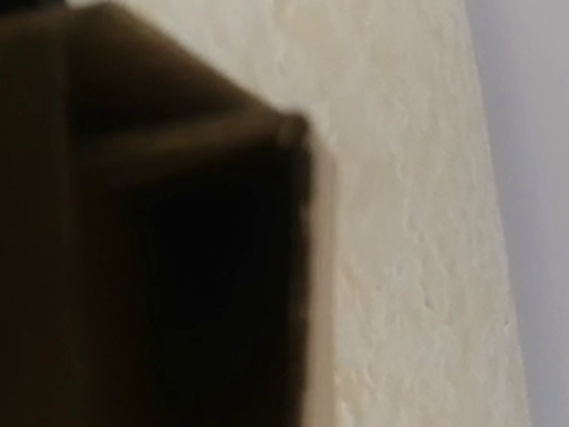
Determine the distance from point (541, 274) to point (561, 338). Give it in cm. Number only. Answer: 5.0
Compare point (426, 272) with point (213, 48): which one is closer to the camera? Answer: point (213, 48)
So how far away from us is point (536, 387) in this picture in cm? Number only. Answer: 59.0
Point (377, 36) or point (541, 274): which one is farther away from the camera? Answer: point (541, 274)
